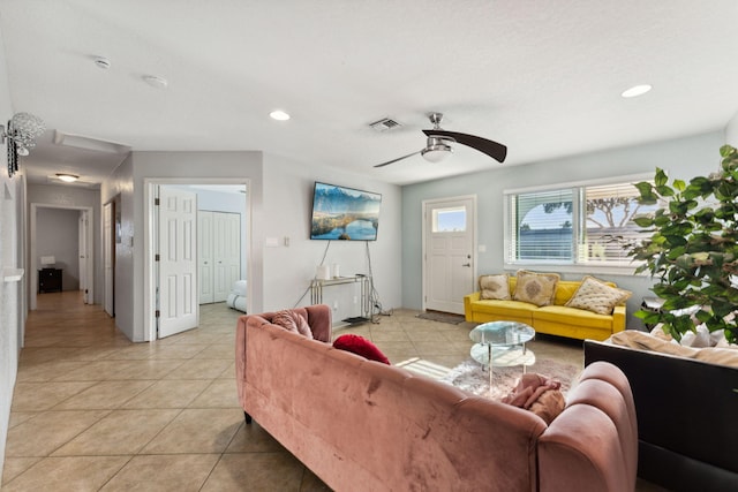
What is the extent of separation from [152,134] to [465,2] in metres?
3.38

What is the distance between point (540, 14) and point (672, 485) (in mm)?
2515

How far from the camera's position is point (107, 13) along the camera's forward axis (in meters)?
1.70

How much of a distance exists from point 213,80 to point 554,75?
98.1 inches

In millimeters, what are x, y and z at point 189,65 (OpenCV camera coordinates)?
(-1229, -1241, 2191)

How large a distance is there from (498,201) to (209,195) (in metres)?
5.86

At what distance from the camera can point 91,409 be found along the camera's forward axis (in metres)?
2.42

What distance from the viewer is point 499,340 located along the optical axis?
108 inches

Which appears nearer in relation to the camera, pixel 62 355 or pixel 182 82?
pixel 182 82

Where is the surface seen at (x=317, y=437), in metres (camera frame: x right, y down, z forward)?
(-0.24, 0.89, 1.49)

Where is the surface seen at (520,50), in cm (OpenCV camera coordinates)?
(95, -123, 200)

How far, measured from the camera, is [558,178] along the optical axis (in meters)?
4.50

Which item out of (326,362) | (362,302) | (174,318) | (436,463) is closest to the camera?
(436,463)

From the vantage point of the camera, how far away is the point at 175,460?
1.86 metres

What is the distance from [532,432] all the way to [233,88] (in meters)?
2.83

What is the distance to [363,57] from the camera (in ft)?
6.81

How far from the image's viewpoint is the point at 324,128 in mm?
3340

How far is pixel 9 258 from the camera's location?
2.38 m

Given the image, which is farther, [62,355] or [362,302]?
[362,302]

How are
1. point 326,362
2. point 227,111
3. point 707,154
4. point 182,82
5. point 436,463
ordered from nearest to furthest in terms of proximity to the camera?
1. point 436,463
2. point 326,362
3. point 182,82
4. point 227,111
5. point 707,154

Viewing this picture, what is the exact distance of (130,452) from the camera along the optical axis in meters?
1.93

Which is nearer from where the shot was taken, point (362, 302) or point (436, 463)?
point (436, 463)

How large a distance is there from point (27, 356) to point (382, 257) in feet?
15.7
